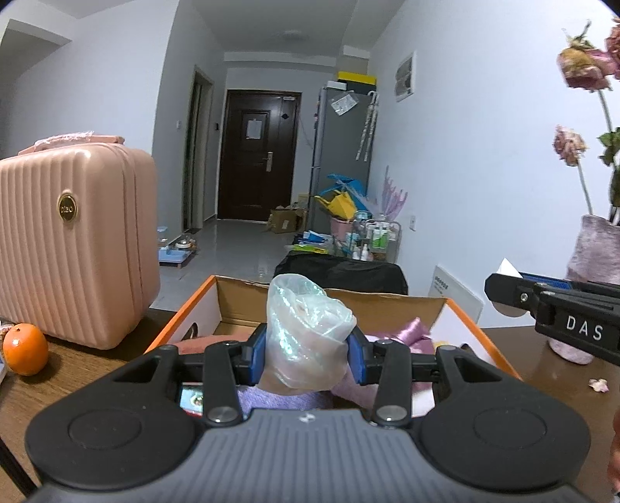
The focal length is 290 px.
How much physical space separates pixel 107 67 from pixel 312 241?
270.8 cm

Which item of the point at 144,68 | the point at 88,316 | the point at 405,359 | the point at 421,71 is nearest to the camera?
the point at 405,359

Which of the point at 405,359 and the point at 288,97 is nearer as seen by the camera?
the point at 405,359

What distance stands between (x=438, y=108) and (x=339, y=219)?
1.341 meters

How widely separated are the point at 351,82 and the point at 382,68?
36.6 cm

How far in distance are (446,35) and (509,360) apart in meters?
1.613

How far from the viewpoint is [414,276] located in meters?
1.583

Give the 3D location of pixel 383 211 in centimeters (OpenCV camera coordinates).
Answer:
(59.2, -37.7, 221.0)

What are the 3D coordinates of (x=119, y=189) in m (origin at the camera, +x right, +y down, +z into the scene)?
(-0.190, -0.070, 0.242)

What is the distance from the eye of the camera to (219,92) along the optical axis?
3618mm

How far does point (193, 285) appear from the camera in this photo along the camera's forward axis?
2.198 m

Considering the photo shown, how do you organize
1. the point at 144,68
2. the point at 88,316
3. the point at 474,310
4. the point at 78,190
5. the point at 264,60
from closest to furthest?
the point at 78,190
the point at 88,316
the point at 474,310
the point at 144,68
the point at 264,60

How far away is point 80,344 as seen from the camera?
272mm

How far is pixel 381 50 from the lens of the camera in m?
2.310

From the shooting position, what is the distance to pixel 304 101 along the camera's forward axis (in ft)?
13.197

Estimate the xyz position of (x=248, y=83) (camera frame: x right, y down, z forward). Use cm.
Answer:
(-92.9, -272.5, 385.0)

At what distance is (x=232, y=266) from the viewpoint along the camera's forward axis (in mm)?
2677

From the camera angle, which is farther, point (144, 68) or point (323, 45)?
point (323, 45)

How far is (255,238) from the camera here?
3.690 m

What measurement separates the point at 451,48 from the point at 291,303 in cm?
162.6

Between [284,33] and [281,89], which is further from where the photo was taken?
[281,89]

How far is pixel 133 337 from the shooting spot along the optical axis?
315 millimetres

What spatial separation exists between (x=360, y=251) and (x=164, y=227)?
1.865 meters
